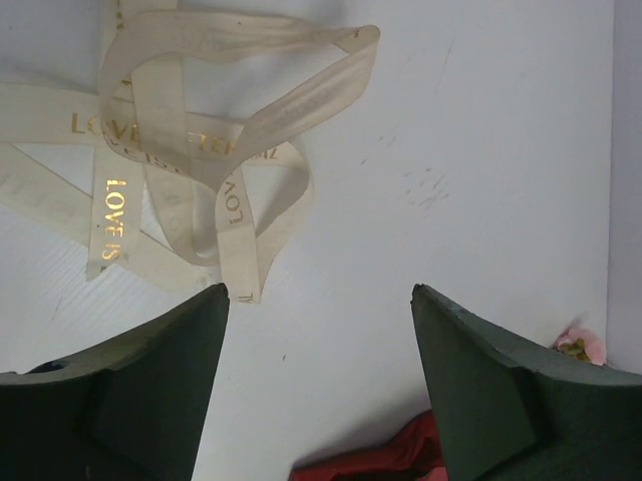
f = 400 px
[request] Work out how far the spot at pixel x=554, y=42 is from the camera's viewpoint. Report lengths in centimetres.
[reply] 32.5
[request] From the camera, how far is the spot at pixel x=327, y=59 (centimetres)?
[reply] 23.8
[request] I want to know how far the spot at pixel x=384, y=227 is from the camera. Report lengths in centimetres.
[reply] 33.3
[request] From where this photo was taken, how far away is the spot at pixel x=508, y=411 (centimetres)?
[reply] 7.3
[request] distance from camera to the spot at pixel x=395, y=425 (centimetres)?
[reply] 52.7
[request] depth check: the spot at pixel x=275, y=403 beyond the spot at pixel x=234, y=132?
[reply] yep
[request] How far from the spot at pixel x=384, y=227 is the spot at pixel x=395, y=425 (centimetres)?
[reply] 32.4
